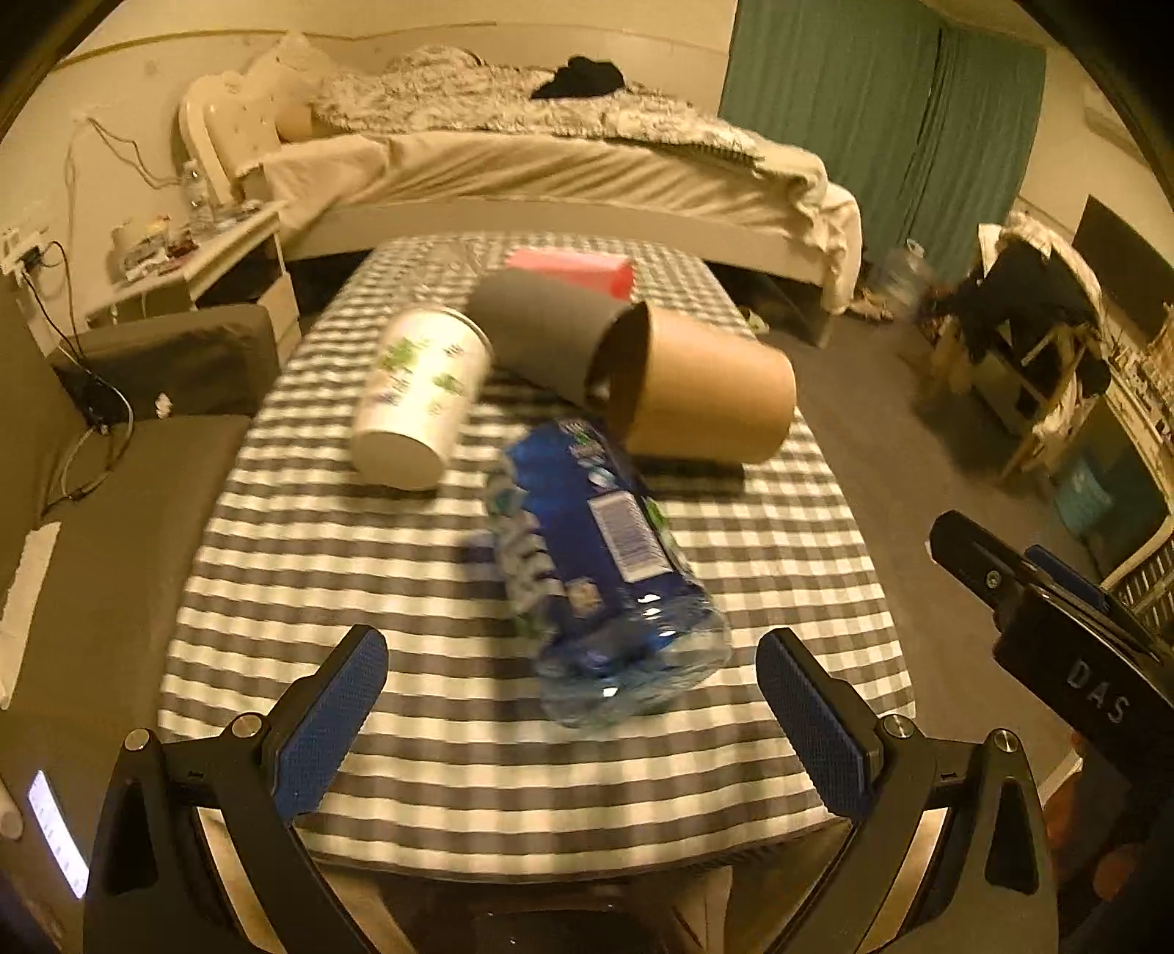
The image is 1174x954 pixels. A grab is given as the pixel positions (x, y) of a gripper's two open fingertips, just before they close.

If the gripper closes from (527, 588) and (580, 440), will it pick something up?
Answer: No

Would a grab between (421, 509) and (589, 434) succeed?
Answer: No

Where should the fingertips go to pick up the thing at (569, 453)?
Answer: [[473, 601], [671, 528]]

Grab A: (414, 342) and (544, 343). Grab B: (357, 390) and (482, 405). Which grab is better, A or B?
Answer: B

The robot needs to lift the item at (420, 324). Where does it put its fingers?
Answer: [[352, 395], [490, 399]]

